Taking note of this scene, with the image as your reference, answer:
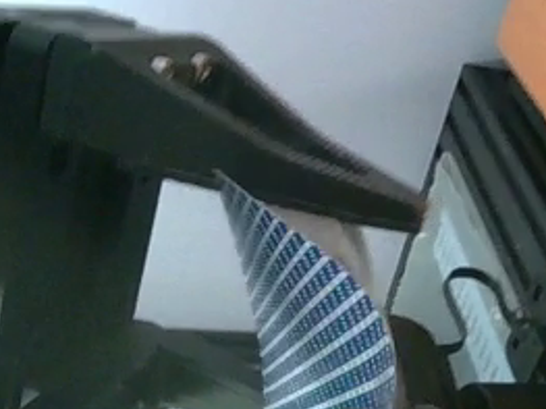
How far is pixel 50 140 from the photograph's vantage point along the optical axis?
0.167 m

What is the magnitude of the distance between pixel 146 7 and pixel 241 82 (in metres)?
0.364

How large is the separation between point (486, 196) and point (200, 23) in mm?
223

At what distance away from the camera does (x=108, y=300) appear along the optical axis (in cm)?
20.2

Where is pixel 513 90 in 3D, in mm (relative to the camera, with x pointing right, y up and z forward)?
(162, 77, 528)

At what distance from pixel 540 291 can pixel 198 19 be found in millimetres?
287

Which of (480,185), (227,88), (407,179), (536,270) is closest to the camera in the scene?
(227,88)

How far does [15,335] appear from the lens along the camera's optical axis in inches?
7.04

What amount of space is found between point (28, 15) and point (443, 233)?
44.4 centimetres

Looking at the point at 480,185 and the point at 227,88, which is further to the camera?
the point at 480,185

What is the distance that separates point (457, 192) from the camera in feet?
1.839

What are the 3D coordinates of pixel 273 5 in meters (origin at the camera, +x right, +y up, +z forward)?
(0.001, 0.134, 0.547)

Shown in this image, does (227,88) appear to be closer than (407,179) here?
Yes

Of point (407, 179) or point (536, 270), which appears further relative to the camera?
point (407, 179)

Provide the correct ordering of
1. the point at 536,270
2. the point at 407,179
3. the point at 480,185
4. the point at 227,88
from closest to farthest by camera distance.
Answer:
the point at 227,88 < the point at 536,270 < the point at 480,185 < the point at 407,179

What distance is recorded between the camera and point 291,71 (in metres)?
0.578

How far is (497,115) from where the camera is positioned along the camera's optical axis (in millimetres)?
519

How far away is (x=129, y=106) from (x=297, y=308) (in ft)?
0.191

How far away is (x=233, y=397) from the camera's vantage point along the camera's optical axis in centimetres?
20.8

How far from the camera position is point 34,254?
17.6 centimetres

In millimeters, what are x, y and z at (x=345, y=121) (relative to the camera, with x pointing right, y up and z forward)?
(55, 62, 605)

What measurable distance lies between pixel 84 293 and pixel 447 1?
423 mm

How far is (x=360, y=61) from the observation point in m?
0.575
